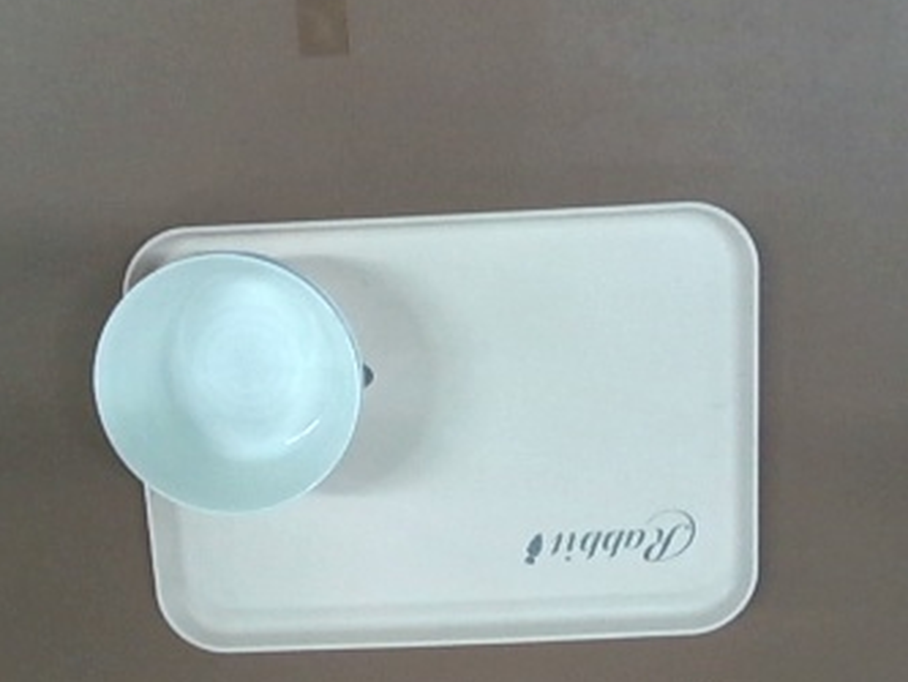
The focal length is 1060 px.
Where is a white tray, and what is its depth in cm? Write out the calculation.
Location: (543, 481)
Opposite edges: (439, 218), (459, 641)
Size in the image = √((459 - 439)² + (641 - 218)²) = 423 px
Physical size ≈ 21.9 cm
Depth = focal length · physical size / size in the image = 1060 · 21.9 / 423 = 54.9 cm
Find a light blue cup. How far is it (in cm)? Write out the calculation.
Location: (227, 372)
Opposite edges: (94, 383), (364, 383)
Size in the image = 364 - 94 = 270 px
Physical size ≈ 11.9 cm
Depth = focal length · physical size / size in the image = 1060 · 11.9 / 270 = 46.7 cm
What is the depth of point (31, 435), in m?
0.54
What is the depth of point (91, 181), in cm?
51.1
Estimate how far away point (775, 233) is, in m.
0.51
